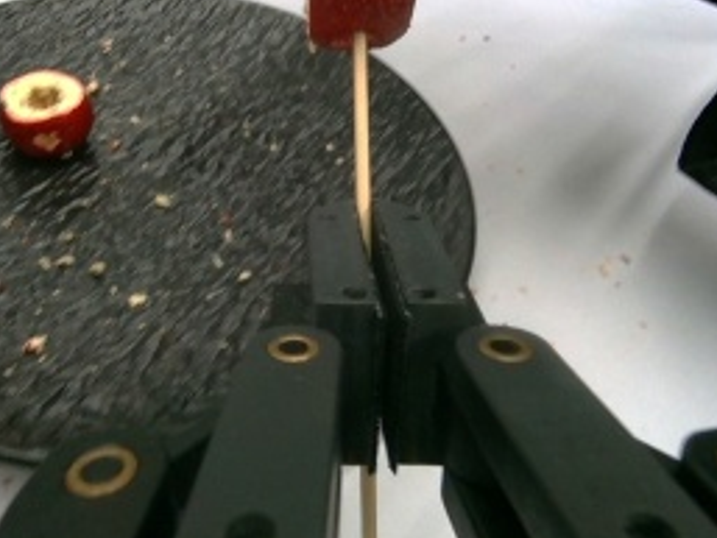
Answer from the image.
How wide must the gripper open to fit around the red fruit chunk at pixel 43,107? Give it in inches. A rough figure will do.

1

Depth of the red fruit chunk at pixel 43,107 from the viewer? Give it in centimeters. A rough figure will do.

21

